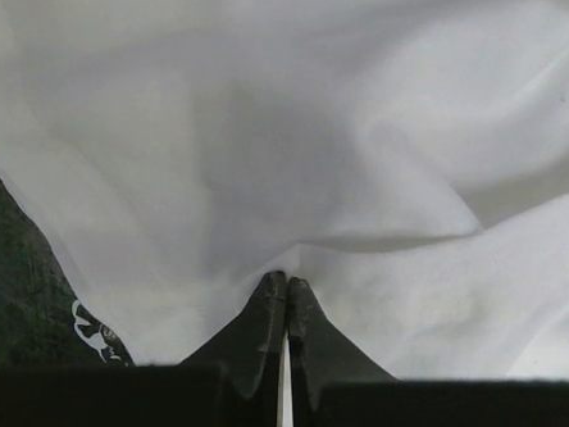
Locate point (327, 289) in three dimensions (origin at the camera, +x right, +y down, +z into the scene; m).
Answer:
(0.013, 0.022, 0.147)

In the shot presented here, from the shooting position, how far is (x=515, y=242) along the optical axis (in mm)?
149

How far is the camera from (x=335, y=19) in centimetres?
13.5

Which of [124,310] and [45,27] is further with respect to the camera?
[124,310]

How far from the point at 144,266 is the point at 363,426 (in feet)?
0.411

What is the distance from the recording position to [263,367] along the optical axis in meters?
0.080

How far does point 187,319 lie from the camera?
0.153 m

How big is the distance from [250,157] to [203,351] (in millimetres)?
67

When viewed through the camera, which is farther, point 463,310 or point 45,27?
point 463,310

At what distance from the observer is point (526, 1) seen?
0.446ft

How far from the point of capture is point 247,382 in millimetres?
72

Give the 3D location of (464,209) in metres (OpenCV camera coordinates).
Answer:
(0.052, -0.001, 0.144)

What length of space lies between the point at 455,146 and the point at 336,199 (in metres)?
0.039

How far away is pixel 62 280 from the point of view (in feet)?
0.486

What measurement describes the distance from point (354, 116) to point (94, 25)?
0.234 feet

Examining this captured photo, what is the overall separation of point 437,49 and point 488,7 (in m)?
0.018

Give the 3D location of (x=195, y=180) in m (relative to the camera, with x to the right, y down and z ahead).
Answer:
(-0.025, -0.009, 0.142)

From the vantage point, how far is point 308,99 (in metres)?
0.136

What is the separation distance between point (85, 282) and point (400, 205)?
9.5 cm

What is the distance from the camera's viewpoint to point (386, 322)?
14.9 cm
